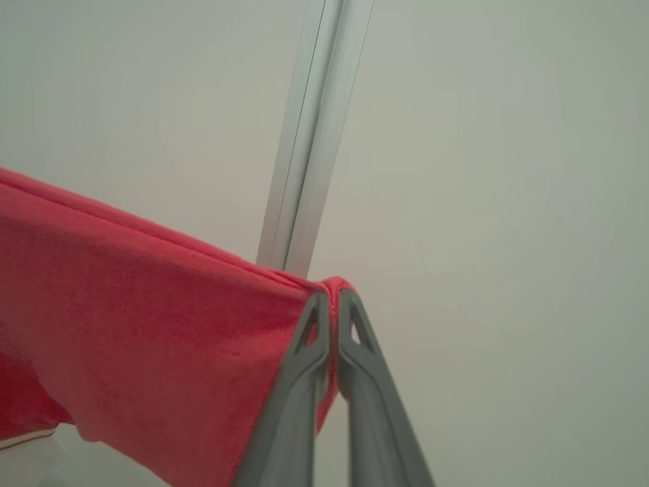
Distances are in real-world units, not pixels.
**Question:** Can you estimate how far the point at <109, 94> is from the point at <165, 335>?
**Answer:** 45.3 cm.

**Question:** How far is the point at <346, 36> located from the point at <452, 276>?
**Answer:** 28.5 cm.

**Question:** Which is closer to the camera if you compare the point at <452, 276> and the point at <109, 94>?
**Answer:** The point at <452, 276>.

